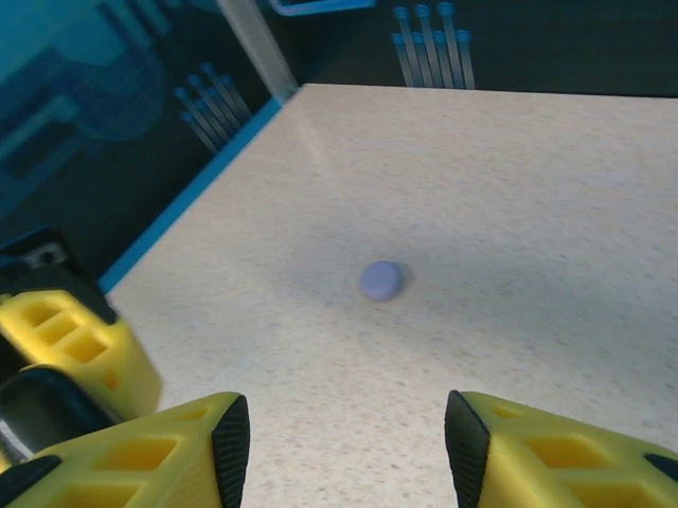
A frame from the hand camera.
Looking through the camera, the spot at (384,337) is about 44.1 cm away.
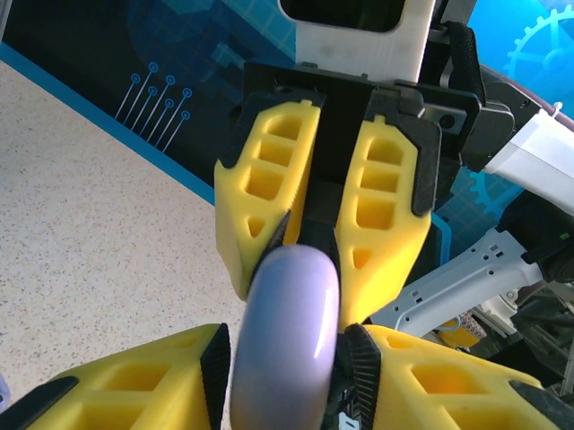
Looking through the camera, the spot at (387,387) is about 6.5 cm away.
